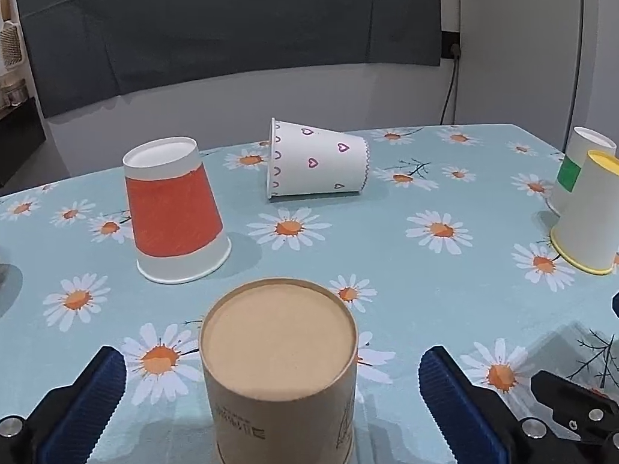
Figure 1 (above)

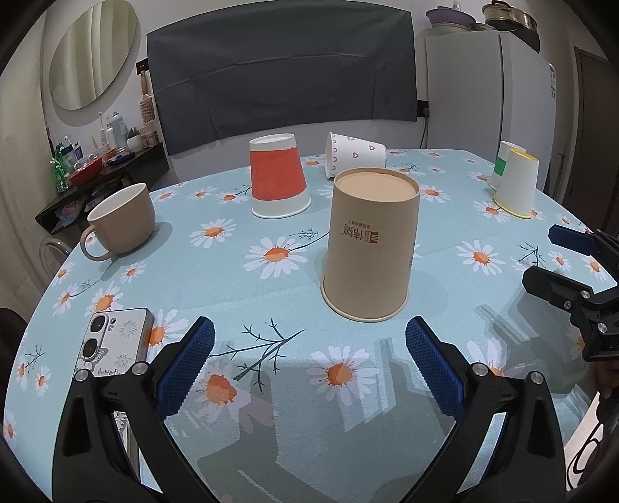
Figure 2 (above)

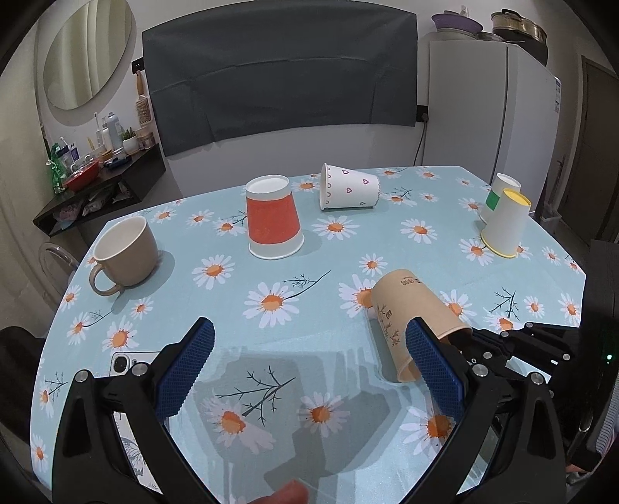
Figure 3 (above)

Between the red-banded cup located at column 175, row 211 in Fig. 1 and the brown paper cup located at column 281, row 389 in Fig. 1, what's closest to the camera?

The brown paper cup

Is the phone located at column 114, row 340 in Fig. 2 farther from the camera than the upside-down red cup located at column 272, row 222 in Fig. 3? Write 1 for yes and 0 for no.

0

